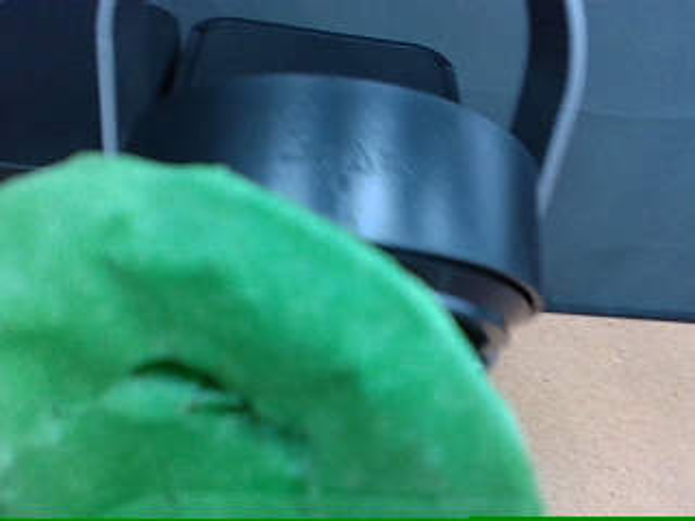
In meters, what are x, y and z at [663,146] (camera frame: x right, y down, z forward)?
(0.249, -0.092, 0.546)

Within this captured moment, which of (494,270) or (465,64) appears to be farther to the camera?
(465,64)

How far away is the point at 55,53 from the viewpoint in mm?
263

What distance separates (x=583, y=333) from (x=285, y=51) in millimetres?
436

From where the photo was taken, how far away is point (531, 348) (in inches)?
23.50

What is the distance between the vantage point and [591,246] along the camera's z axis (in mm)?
606

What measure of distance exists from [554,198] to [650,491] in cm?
24.4

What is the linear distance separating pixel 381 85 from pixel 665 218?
53.6cm

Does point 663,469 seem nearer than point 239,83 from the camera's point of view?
No

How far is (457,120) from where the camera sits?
13.6 centimetres

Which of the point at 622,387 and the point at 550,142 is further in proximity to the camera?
the point at 622,387

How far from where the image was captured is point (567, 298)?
64.5 cm

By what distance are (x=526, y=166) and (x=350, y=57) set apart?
0.553ft

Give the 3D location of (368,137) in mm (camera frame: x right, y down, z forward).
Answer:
(2, -23, 127)

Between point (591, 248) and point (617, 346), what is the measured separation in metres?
0.094

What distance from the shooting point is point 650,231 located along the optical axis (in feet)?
1.973

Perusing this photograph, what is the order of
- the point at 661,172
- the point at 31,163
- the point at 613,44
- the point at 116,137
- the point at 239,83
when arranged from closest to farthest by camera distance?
1. the point at 239,83
2. the point at 116,137
3. the point at 31,163
4. the point at 613,44
5. the point at 661,172

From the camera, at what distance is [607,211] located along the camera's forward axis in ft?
1.911

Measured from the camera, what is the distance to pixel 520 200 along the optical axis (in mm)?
144

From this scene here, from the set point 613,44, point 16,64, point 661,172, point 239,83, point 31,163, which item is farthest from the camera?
point 661,172

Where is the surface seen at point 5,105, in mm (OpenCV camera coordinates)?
(-125, -55, 237)

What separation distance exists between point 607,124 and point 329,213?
46.4 cm

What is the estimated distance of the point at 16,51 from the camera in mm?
260
